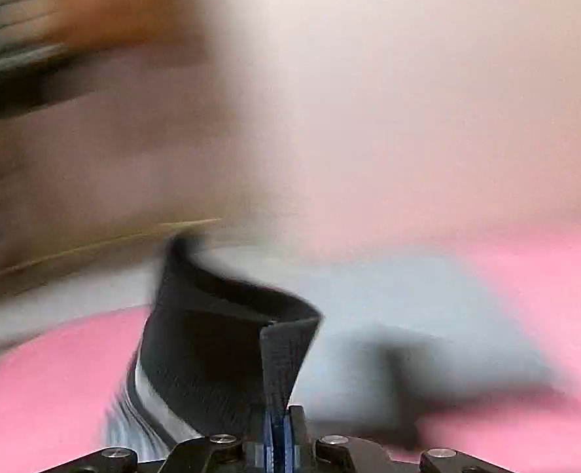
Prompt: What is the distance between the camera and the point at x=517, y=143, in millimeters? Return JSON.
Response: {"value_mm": 1100}

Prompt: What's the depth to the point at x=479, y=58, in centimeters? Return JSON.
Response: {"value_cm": 104.0}

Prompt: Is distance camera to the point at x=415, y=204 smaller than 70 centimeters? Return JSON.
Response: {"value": false}

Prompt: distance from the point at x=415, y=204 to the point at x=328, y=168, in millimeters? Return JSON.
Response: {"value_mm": 232}

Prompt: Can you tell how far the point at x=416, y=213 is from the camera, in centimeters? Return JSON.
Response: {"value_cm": 119.1}

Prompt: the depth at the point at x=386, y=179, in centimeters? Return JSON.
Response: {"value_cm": 117.4}

